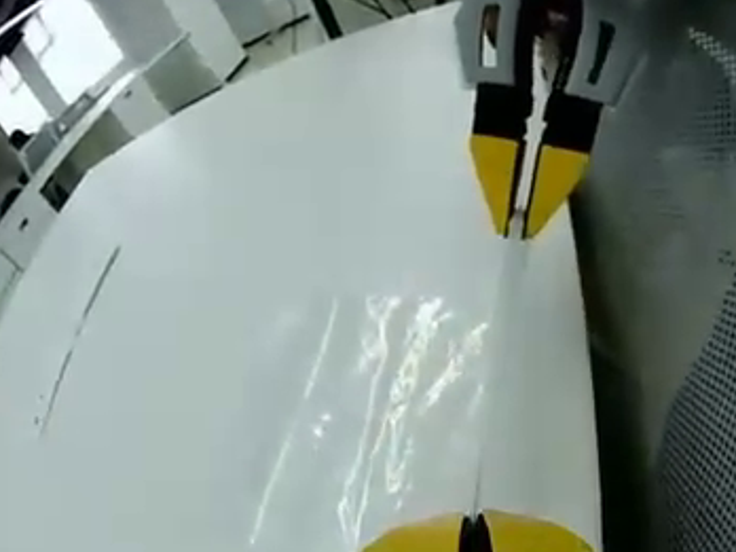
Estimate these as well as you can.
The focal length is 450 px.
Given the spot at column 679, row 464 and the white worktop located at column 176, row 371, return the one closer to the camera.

the spot at column 679, row 464

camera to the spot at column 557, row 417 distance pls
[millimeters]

approx. 194 millimeters

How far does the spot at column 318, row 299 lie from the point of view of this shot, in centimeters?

approx. 32.1 centimeters

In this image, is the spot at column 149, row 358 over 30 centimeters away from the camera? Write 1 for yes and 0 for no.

1

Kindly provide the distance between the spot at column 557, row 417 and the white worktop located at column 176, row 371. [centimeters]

approx. 29.8 centimeters

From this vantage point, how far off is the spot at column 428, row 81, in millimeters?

approx. 472 millimeters

